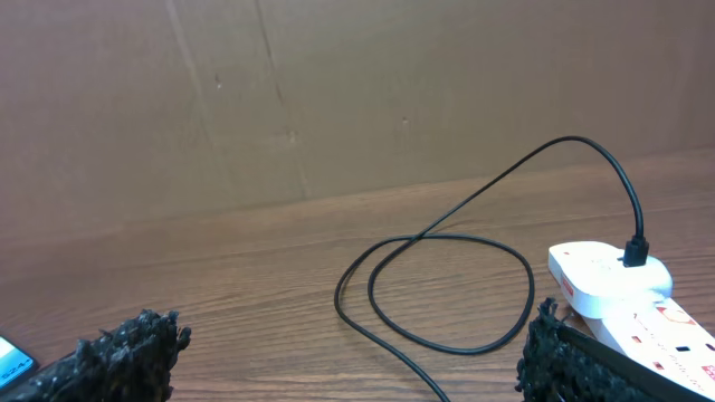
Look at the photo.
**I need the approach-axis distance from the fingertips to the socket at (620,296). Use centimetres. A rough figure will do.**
14 centimetres

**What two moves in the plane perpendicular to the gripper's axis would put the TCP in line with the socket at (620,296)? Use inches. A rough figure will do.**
Right: 8 inches; down: 4 inches

